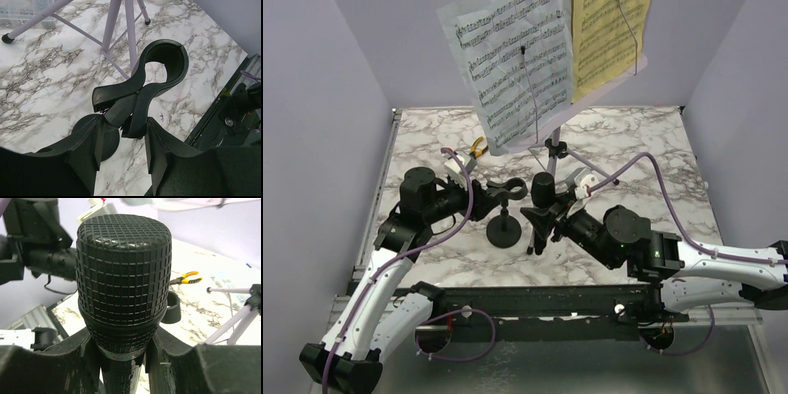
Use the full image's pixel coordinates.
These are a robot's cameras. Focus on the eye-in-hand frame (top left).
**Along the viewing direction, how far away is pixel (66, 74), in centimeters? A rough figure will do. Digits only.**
40

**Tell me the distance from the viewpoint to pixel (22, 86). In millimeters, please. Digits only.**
364

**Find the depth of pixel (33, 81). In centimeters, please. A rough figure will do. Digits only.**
38

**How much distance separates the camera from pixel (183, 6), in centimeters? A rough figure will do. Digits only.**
65

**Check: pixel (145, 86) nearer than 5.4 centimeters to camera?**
No

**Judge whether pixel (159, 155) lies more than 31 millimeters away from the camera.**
Yes

